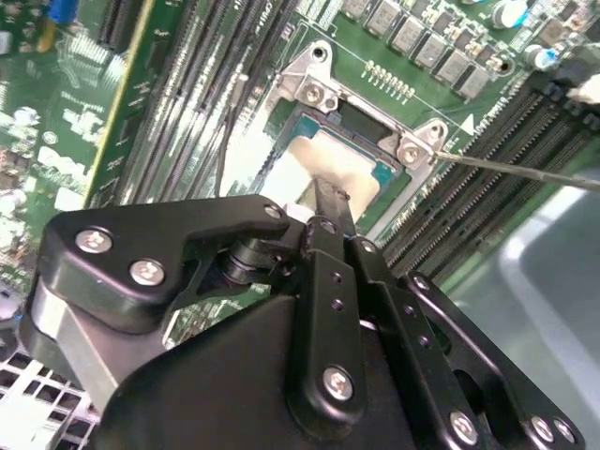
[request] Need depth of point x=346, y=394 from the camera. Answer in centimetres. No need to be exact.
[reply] 6cm.
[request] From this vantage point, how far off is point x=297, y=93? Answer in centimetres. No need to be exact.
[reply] 14cm.
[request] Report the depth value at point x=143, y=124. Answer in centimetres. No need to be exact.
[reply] 15cm.
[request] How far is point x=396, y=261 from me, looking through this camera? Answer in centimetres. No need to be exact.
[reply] 18cm.
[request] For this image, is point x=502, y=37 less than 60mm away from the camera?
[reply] No.
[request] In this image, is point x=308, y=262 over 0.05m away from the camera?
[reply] Yes.
